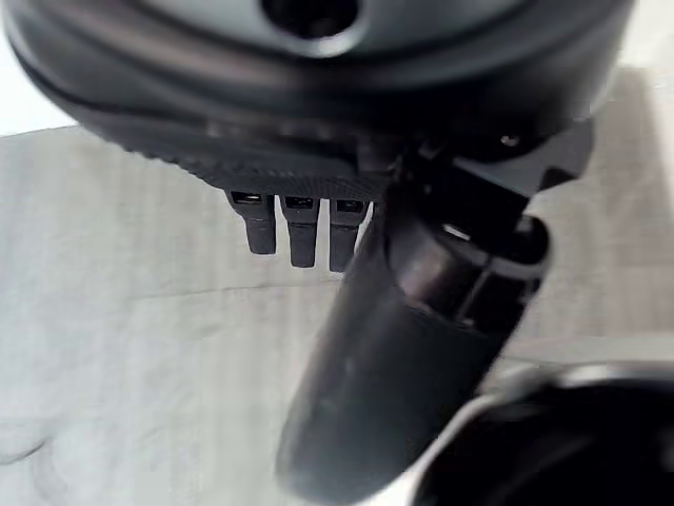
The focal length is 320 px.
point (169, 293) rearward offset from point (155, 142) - 22.4 inches
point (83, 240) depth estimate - 25.9 inches
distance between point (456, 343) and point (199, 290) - 25.3 inches
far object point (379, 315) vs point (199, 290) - point (199, 290)
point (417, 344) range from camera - 2.5 inches
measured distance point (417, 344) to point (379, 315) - 0.4 inches
